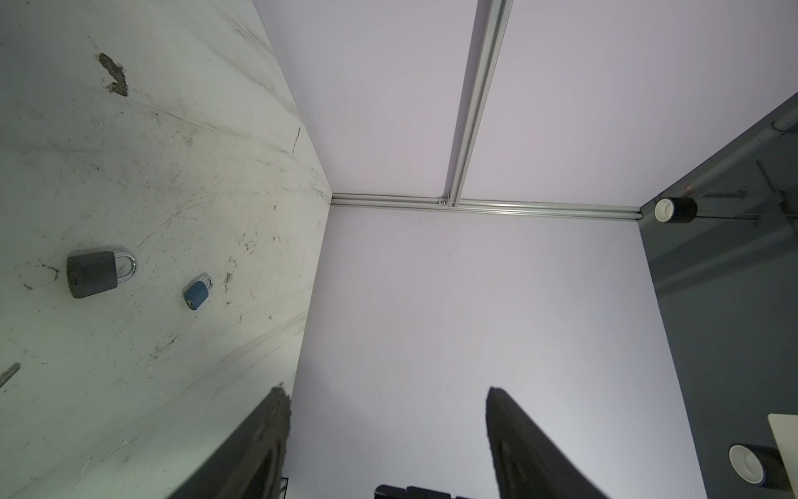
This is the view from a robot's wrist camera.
the small blue padlock at x=195, y=295 offset left or right of the jaws	left: 241 millimetres
end effector to the dark padlock at x=92, y=277 axial	140 millimetres
end effector lateral offset to the dark padlock at x=92, y=277	left: 248 millimetres
fingers to the small blue padlock at x=195, y=295 forward along the gripper's pointing direction	228 millimetres
